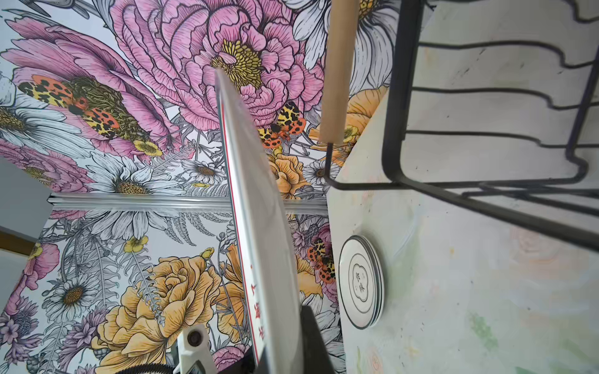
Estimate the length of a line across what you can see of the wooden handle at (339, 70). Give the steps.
True size ≈ 1.9 cm
Edge pixels: (324, 69), (351, 72)
Size in the image = √((351 - 324)² + (72 - 69)²) = 27 px
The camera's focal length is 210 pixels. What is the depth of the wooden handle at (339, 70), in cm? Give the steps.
Distance = focal length × true size / size in the image = 210 × 1.9 / 27 = 14.8 cm
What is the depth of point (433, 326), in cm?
29.5
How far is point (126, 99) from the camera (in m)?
0.433
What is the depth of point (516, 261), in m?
0.202
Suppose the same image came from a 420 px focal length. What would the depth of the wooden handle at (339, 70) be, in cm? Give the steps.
Distance = focal length × true size / size in the image = 420 × 1.9 / 27 = 29.6 cm
